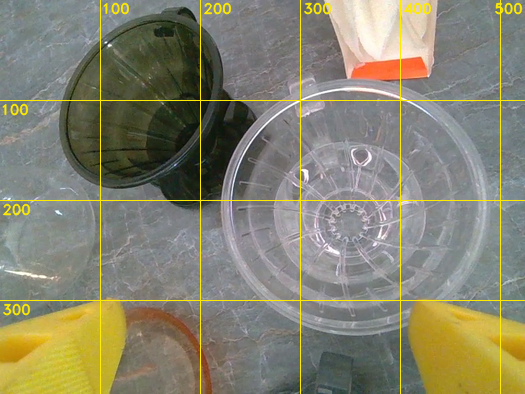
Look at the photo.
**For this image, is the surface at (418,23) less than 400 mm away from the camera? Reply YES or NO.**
YES

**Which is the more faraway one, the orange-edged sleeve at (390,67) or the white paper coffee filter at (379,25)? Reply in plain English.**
Of the orange-edged sleeve at (390,67) and the white paper coffee filter at (379,25), the more distant from the viewpoint is the orange-edged sleeve.

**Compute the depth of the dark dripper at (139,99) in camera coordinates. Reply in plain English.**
Seen from the camera, the dark dripper at (139,99) lies at a depth of 216 mm.

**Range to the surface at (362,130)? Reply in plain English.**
From the viewpoint of this photo, the surface at (362,130) is 155 mm away.

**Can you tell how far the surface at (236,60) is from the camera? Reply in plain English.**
The camera sees the surface at (236,60) at a depth of 266 mm.

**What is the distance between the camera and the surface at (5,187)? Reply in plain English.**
The surface at (5,187) has a depth from the camera of 310 mm.

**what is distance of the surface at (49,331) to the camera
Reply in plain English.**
Looking through the camera, the surface at (49,331) is about 71 mm away.

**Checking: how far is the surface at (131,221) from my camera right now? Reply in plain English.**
The surface at (131,221) sits 258 mm from the camera.

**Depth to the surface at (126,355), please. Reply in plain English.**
The surface at (126,355) is at a depth of 231 mm.

